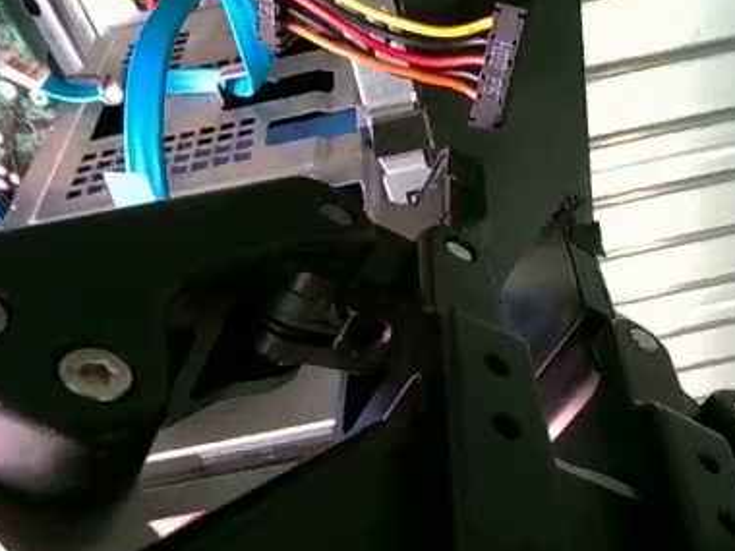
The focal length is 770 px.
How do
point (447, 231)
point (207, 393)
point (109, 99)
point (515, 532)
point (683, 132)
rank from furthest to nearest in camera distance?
point (683, 132), point (109, 99), point (447, 231), point (207, 393), point (515, 532)

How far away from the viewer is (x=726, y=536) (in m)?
0.078

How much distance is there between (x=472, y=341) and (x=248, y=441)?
0.177m

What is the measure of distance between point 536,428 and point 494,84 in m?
0.085

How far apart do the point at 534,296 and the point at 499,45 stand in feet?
0.160

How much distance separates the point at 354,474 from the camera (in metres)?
0.078

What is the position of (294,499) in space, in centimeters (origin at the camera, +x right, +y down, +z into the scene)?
(-0.7, 2.1, 7.2)

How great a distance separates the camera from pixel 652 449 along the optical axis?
0.092 m

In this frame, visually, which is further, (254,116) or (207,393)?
(254,116)

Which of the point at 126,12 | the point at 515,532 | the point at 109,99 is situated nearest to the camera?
the point at 515,532

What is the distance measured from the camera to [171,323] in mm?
86

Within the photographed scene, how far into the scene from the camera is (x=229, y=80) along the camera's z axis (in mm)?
259

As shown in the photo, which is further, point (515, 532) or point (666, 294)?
point (666, 294)

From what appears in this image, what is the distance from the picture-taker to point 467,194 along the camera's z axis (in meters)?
0.143

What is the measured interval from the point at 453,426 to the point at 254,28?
0.567 feet

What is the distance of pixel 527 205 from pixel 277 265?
104 millimetres

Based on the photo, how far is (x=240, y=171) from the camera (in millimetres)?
231

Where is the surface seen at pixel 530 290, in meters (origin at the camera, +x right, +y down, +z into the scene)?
(0.031, 0.003, 0.142)

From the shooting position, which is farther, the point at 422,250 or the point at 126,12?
the point at 126,12

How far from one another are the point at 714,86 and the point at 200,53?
0.810 ft

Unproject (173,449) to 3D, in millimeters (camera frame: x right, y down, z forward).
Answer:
(-64, 58, 261)

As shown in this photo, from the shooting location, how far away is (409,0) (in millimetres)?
155

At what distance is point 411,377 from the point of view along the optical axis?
0.101 meters
